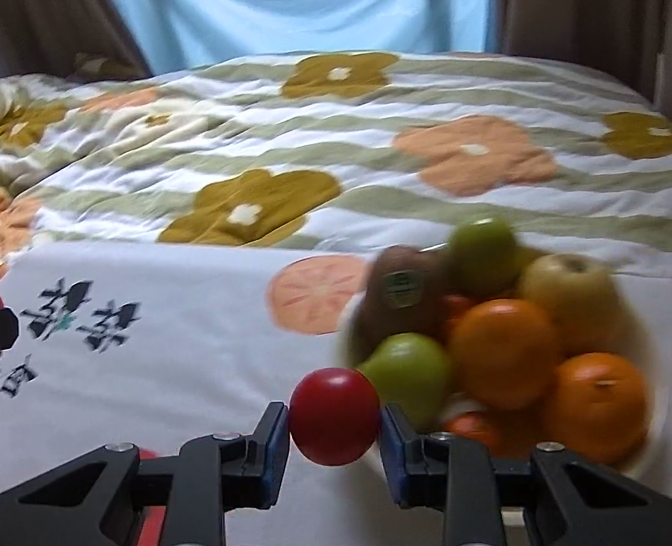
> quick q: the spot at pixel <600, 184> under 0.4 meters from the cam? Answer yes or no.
no
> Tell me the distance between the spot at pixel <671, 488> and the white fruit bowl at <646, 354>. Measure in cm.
8.4 centimeters
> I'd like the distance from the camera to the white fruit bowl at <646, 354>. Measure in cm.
25.3 centimeters
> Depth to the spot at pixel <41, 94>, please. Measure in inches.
50.0 inches
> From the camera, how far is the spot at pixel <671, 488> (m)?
0.215 meters
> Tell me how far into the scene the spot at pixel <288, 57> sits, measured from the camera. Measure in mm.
1243 millimeters
